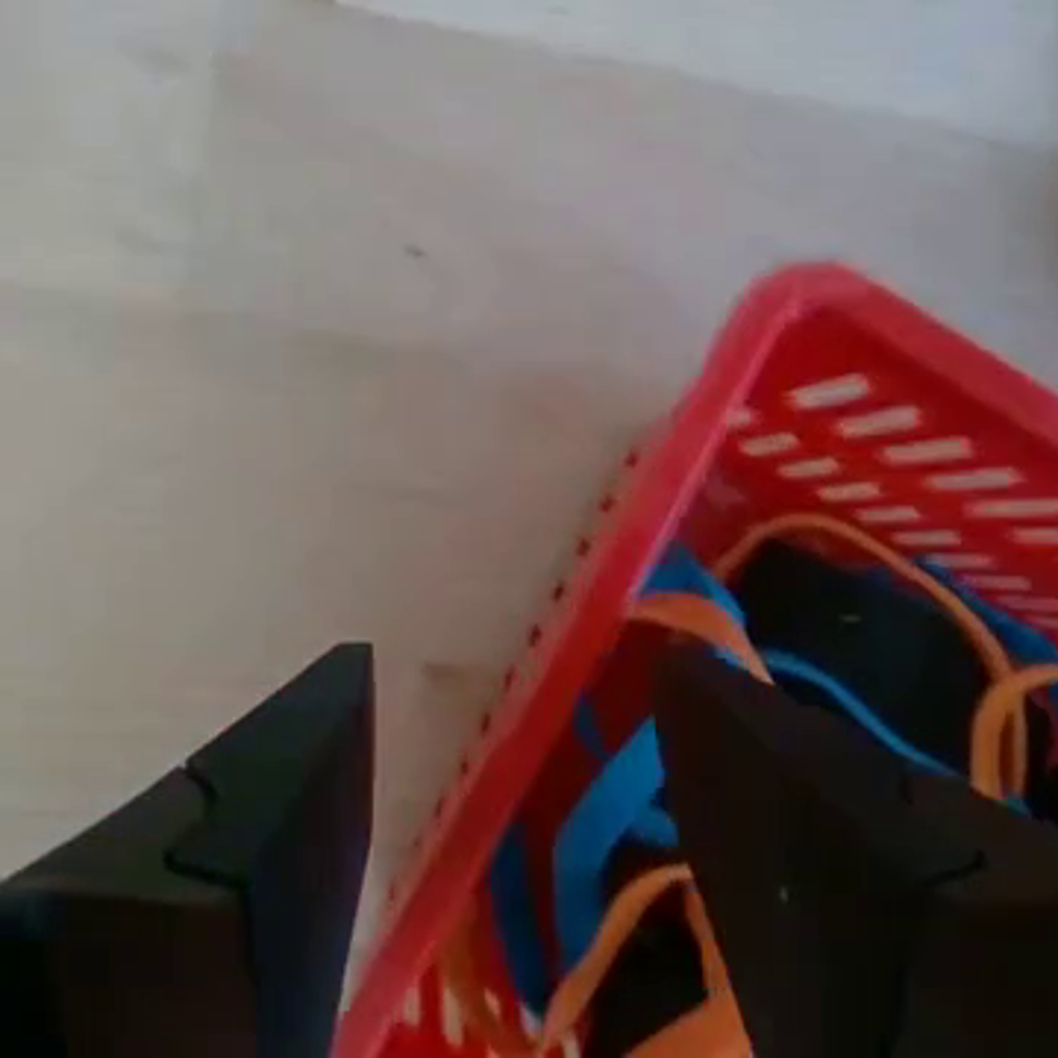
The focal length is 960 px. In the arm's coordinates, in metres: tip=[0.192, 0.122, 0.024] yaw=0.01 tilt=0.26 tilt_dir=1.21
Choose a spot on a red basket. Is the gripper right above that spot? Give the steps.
Red basket: at (886, 383)
Spot straight below the gripper: (532, 688)
Offset right in the picture ~ 0.036 m
Offset up in the picture ~ 0.034 m
Picture right, in the arm's axes = (cos(yaw), sin(yaw)) = (cos(0.01), sin(0.01)) = (1.000, 0.010)
Picture up, in the arm's axes = (-sin(yaw), cos(yaw)) = (-0.010, 1.000)
Move = offset right * picture right + offset up * picture up = 0.036 * (1.000, 0.010) + 0.034 * (-0.010, 1.000) = (0.036, 0.034) m
New position = tip + move = (0.192, 0.122) + (0.036, 0.034) = (0.228, 0.156) m
Distance to move = sqrt(0.036**2 + 0.034**2) = 0.050 m
Lined up (within 0.02 m)? 0.050 >= 0.02, so no
